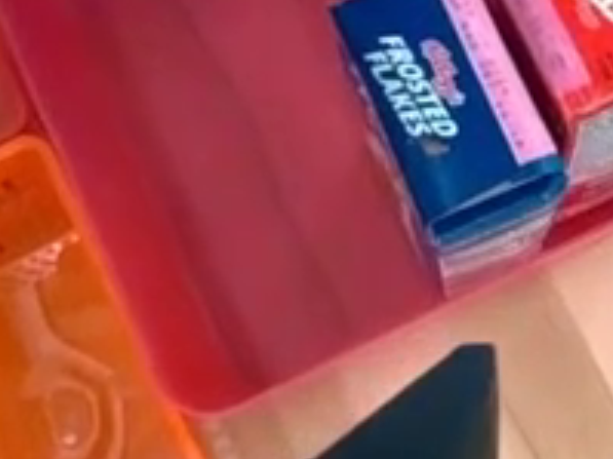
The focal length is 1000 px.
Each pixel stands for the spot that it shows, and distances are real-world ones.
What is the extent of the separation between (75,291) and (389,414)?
0.324 metres

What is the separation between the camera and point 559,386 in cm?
35.9

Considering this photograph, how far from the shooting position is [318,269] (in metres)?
0.385

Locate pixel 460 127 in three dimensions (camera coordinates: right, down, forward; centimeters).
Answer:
(3.9, -2.6, 25.1)

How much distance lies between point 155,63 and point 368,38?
170 millimetres

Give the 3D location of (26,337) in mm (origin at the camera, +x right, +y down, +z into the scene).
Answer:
(-98, 39, 398)

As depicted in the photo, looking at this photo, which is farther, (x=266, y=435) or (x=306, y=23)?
(x=306, y=23)

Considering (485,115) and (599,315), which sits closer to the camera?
(485,115)

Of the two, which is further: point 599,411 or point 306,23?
point 306,23

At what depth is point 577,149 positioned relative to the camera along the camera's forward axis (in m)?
0.264

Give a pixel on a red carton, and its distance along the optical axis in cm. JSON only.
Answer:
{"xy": [583, 1], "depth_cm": 25.5}

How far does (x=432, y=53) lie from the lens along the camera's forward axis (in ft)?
0.845

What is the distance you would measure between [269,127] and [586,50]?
17.2 centimetres

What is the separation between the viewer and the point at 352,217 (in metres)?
0.388

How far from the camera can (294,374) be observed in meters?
0.378

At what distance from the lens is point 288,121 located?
1.315 ft

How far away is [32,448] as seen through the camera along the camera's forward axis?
0.389m

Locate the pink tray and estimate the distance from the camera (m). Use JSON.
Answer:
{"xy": [232, 232], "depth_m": 0.395}

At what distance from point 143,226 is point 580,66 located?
0.628 ft
